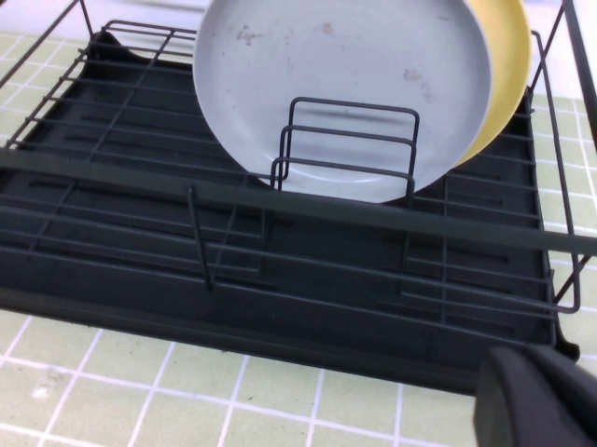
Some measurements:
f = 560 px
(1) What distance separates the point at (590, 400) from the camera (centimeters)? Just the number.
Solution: 9.2
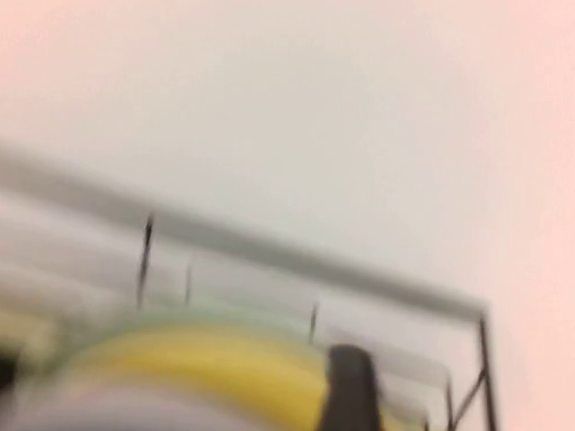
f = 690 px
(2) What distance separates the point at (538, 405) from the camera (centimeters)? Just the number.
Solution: 47.0
